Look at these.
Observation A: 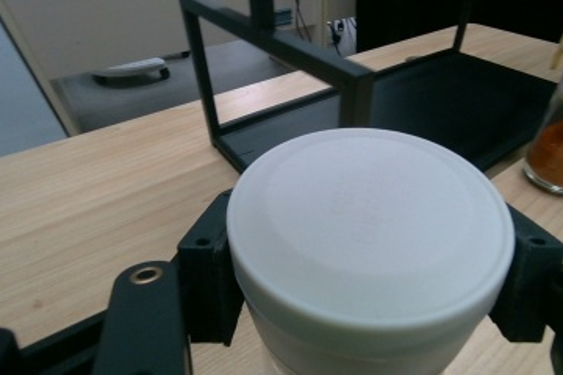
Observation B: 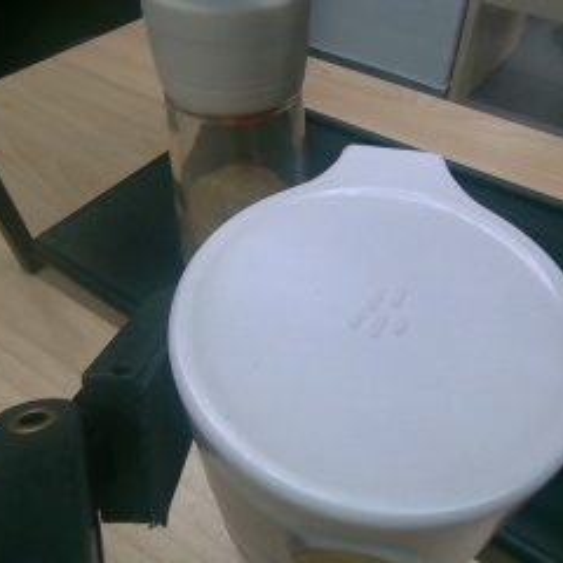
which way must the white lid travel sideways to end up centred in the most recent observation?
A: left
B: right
A
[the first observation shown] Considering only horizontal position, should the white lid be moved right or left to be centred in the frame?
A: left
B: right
A
